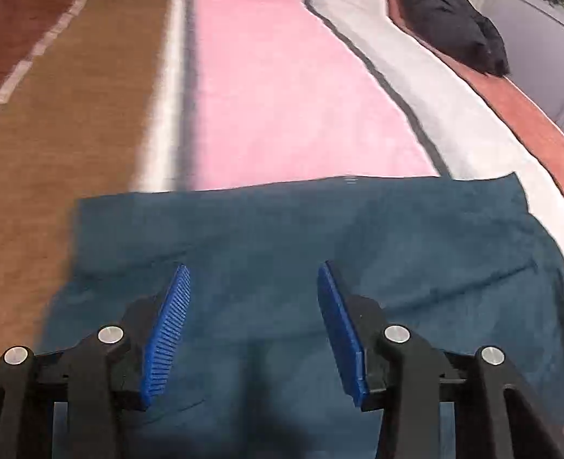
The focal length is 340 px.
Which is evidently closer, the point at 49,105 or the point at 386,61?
the point at 49,105

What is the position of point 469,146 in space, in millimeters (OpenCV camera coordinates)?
(334, -136, 514)

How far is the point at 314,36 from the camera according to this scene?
0.685 meters

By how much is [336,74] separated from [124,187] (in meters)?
0.437

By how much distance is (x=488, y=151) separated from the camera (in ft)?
1.717

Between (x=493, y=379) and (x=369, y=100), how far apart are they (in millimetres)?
540

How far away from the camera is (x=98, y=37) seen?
529 millimetres

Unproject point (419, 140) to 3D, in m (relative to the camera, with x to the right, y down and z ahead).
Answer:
(0.218, -0.134, 0.484)

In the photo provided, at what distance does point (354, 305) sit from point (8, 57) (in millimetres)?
745

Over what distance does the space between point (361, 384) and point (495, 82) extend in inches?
43.66

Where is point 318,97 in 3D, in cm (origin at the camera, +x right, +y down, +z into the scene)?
(5.9, -20.6, 49.8)

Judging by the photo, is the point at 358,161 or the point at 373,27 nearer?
the point at 358,161

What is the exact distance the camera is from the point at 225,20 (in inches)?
26.09

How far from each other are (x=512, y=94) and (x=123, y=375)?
1149 millimetres

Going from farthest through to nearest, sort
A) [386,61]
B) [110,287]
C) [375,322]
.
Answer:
1. [386,61]
2. [110,287]
3. [375,322]

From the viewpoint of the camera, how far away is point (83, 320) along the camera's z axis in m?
0.197

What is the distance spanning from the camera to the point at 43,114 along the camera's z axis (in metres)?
0.360

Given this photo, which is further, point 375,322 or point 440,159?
point 440,159

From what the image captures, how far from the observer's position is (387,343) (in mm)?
76

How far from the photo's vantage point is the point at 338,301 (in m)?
0.095

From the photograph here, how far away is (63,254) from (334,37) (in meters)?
0.738

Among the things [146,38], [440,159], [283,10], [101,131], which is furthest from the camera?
[283,10]

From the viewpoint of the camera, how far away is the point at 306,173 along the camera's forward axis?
0.385 m
